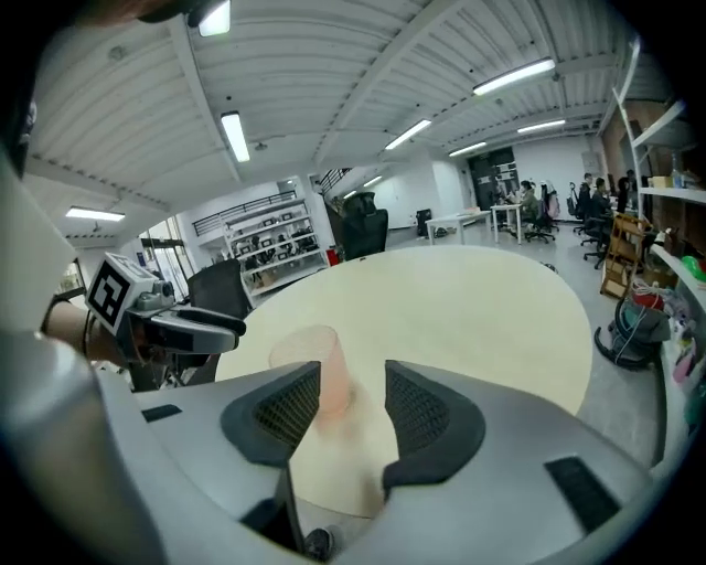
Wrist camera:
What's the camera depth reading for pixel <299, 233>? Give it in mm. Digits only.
3878
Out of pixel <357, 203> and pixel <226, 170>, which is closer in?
pixel <357, 203>
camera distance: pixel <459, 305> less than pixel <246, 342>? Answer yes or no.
Yes.
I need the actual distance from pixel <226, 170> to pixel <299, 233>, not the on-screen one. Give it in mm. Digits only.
2191
